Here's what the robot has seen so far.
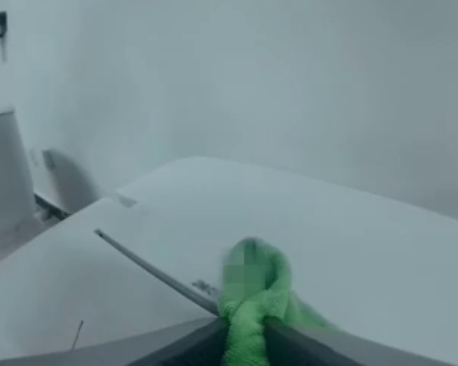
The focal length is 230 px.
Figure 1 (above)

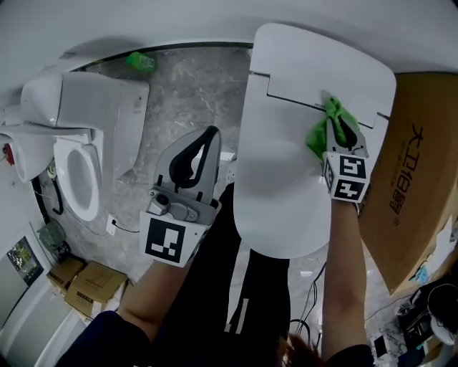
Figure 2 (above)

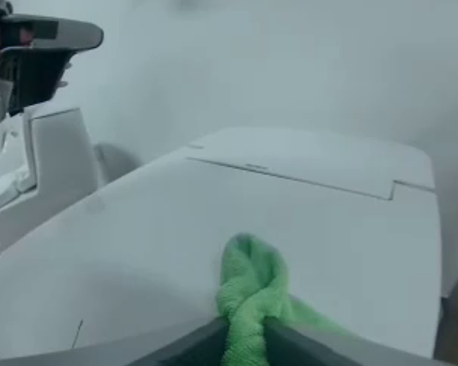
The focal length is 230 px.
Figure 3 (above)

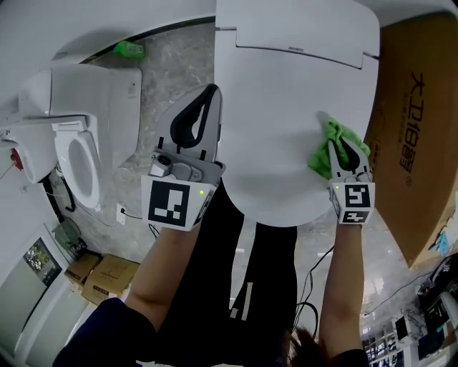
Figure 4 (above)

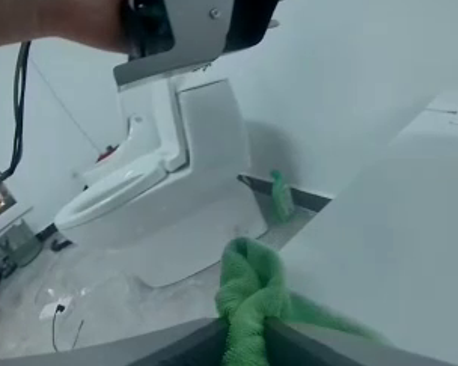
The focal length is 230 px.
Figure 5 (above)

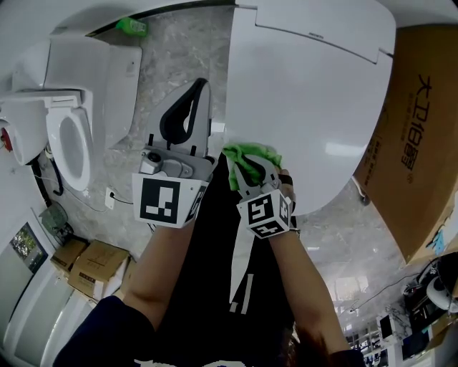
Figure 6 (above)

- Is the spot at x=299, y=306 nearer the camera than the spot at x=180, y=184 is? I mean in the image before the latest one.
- Yes.
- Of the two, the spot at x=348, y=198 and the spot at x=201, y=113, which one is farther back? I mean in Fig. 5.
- The spot at x=201, y=113.
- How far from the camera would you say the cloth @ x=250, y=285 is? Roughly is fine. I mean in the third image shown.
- About 12cm.
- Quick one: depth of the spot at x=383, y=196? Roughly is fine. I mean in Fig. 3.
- About 21cm.
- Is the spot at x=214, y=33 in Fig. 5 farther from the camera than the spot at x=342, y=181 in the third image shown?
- No.
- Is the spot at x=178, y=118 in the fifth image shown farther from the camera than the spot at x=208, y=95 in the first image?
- Yes.
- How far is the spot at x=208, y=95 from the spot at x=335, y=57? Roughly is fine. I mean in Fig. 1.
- About 22cm.
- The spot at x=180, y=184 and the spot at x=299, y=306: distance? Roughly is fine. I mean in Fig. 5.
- About 64cm.
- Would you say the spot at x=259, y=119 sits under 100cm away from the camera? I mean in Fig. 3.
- Yes.
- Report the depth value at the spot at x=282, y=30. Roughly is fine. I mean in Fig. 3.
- About 46cm.
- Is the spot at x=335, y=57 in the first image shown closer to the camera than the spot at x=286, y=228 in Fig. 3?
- No.
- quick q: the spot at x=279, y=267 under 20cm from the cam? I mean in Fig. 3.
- Yes.
